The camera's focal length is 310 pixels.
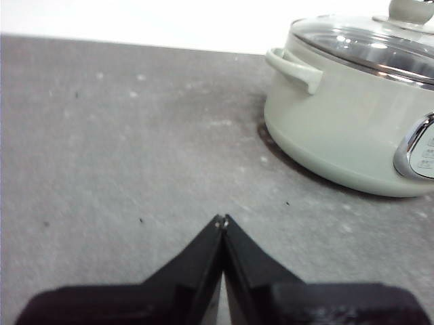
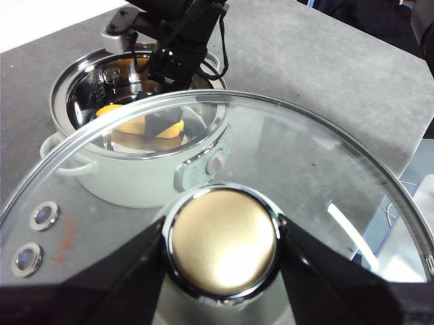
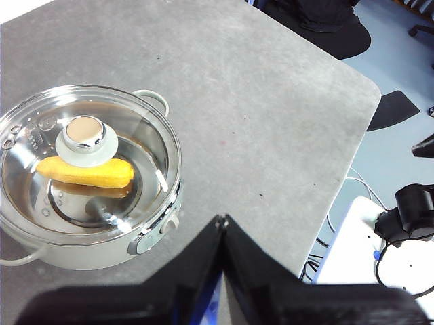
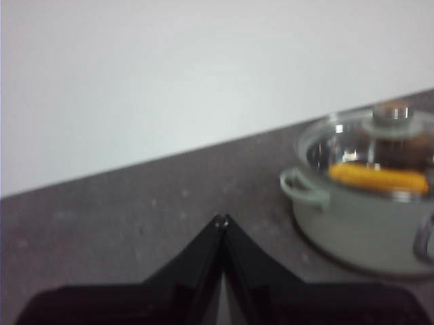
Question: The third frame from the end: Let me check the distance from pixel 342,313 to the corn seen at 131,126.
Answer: 8.0 inches

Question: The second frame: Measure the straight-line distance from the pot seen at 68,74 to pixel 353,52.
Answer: 26.5 inches

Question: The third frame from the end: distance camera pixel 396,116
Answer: 25.7 inches

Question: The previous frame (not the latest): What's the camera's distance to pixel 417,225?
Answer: 19.8 inches

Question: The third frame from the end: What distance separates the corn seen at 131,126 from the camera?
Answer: 9.4 inches

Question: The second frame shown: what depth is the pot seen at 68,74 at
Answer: 17.1 inches

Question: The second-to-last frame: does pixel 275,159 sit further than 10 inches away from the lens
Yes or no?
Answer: Yes

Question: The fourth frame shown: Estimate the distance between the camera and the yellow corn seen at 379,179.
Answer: 17.1 inches

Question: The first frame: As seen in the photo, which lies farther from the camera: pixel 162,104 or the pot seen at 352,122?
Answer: Pixel 162,104

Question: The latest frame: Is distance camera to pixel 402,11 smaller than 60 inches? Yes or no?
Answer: Yes

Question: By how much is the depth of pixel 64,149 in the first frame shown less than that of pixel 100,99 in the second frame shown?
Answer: 6.3 inches

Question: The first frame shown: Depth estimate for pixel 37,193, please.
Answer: 10.6 inches

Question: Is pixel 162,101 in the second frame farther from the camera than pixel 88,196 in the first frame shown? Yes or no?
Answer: No

